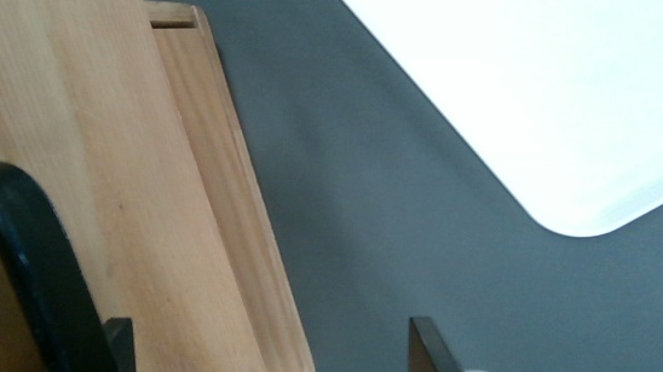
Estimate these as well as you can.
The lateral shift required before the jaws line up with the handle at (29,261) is 47mm left.
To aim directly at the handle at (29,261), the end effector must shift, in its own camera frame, up.
